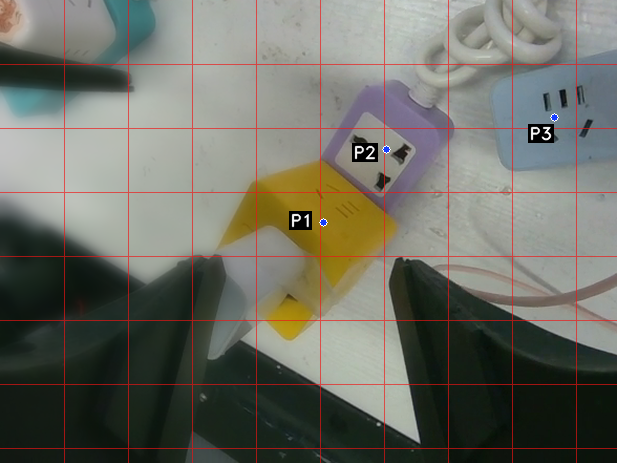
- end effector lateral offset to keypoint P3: Right: 4.2 in
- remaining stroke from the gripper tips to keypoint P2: 3.6 in
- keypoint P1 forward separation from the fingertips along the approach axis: 1.8 in
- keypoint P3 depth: 7.7 in
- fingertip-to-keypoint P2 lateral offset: Right: 1.6 in
